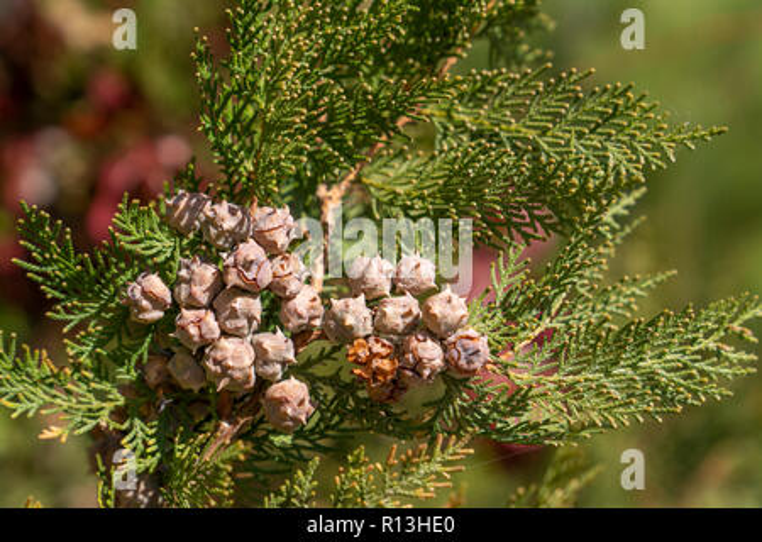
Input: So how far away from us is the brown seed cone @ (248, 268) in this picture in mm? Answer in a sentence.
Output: It's roughly 267 millimeters from the lens.
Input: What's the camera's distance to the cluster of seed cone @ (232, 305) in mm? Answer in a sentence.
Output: Its depth is about 269 millimeters.
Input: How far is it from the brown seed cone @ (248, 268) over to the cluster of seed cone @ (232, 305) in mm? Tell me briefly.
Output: Best guess: 10 millimeters.
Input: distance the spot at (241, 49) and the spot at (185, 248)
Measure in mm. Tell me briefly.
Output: Approximately 50 millimeters.
